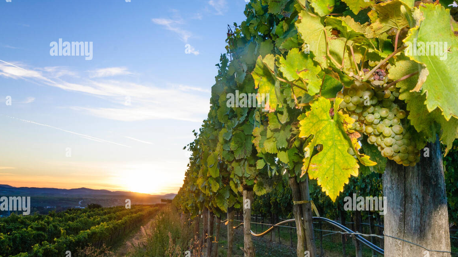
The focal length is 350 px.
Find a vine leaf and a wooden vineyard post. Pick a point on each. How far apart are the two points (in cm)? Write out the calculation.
Vine leaf: pixel (332, 144), depth ≈ 47.6 cm
Wooden vineyard post: pixel (416, 217), depth ≈ 55.6 cm
Difference across the image ≈ 19.5 cm
Depth difference = 55.6 − 47.6 = 8.0 cm
Straight-line distance = √(difference across the image² + depth difference²) = √(19.5² + 8.0²) = 21.1 cm
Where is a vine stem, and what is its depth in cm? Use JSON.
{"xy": [382, 62], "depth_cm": 44.4}
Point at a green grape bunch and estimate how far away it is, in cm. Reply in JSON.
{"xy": [380, 118], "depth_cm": 50.2}
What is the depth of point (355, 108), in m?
0.51
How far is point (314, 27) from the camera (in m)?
0.54
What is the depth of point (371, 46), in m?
0.48
